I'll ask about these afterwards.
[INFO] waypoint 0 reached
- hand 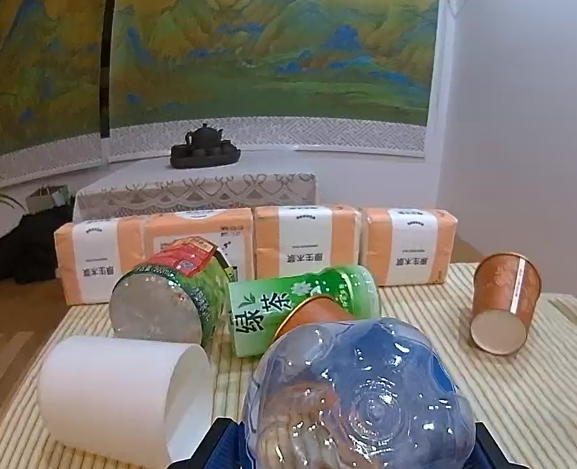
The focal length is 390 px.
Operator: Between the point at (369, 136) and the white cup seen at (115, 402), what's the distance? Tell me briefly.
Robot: About 1.724m.
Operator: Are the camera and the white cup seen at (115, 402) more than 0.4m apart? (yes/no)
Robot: no
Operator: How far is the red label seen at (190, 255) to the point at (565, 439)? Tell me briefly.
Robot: roughly 0.320m
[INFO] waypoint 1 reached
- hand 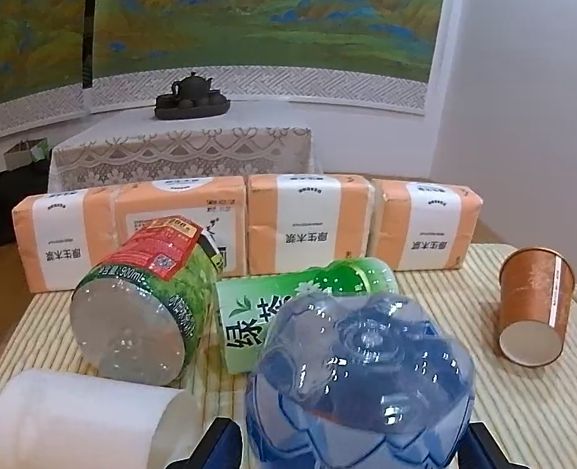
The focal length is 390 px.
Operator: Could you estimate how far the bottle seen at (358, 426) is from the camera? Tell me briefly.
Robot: Looks like 0.073m.
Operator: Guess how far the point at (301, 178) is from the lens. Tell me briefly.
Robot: Maybe 0.341m.
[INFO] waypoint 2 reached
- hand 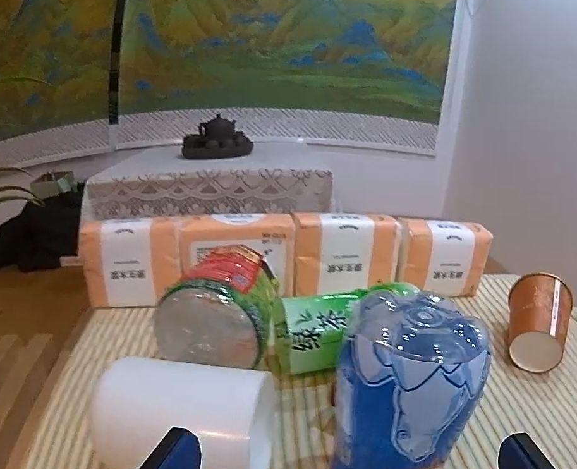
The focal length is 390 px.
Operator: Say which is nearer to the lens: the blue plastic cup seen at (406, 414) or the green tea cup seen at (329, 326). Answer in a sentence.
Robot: The blue plastic cup is closer to the camera.
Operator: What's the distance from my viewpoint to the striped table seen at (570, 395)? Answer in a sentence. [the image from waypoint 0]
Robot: It's roughly 0.233m from the lens.
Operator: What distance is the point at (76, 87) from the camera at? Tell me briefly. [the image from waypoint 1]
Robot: Maybe 1.430m.
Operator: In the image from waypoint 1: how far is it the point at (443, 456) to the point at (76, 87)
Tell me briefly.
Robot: Roughly 1.815m.
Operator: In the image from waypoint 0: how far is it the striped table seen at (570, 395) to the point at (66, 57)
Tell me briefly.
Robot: About 2.034m apart.
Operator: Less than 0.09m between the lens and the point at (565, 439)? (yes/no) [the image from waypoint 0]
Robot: no
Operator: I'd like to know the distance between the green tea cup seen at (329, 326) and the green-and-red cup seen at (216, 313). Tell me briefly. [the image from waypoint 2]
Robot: Straight line: 0.082m.
